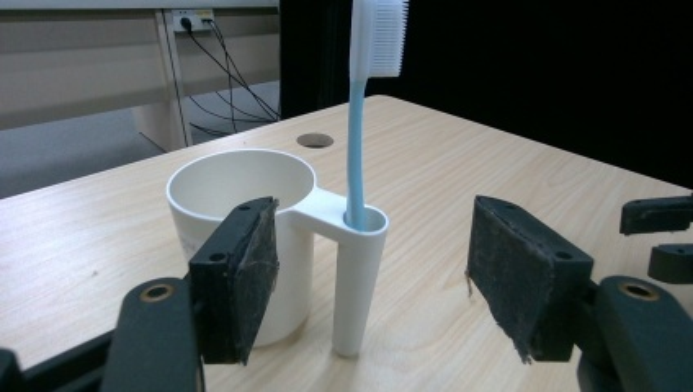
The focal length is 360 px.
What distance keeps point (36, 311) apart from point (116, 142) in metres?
1.935

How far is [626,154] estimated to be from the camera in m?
0.939

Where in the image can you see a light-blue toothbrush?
[360,123]

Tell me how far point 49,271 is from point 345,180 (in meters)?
0.260

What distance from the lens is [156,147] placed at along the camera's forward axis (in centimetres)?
180.9

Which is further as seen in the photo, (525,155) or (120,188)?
(525,155)

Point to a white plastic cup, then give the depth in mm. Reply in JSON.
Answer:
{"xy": [291, 276], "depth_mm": 186}

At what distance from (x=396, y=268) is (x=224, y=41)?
152.7 cm

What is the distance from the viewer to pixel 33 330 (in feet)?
0.689

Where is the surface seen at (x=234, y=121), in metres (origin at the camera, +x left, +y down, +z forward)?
(0.649, -0.432, 2.053)

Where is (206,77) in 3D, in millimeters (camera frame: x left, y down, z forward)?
(609, -517, 1539)

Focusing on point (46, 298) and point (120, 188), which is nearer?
point (46, 298)

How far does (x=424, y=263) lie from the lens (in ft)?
0.925

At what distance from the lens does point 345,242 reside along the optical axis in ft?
0.514

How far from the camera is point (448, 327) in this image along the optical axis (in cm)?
23.1

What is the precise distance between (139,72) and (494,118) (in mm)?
1302

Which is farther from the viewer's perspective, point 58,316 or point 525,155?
point 525,155

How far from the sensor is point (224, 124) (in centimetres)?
202.2

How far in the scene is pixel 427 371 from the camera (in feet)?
0.672
